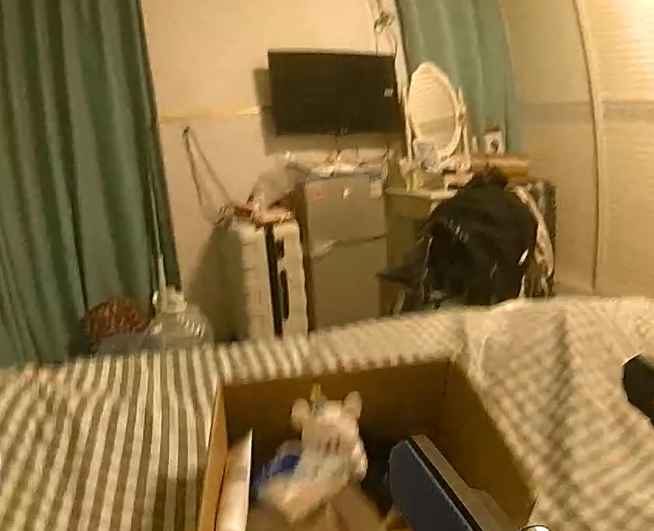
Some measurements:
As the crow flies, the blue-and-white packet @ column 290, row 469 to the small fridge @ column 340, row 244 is 1.792 m.
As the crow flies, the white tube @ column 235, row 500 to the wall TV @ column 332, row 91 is 2.269 m.
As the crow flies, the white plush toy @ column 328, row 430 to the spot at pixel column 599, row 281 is 2.666 m.
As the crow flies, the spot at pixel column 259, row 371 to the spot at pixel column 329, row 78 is 2.030 m.
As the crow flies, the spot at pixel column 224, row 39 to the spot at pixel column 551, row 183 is 1.925 m.
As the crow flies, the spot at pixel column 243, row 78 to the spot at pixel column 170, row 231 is 0.831 m.
